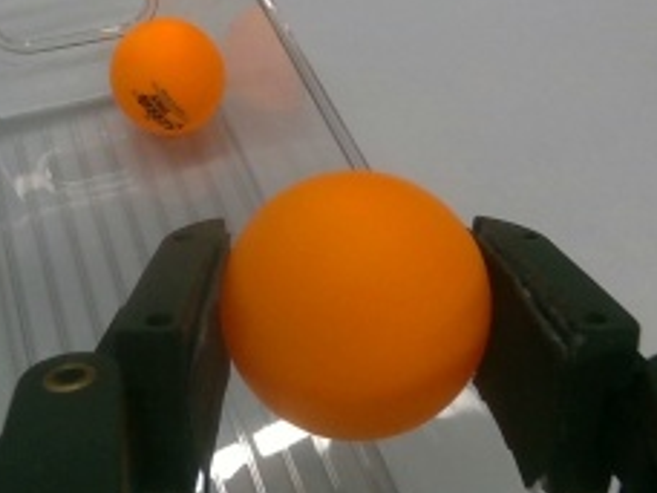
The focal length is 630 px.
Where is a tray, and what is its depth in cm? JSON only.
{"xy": [38, 194], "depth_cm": 21.6}
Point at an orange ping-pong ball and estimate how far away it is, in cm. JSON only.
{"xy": [168, 64], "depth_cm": 20.3}
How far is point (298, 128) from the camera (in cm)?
24.4
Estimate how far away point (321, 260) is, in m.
0.071
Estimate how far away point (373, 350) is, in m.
0.076
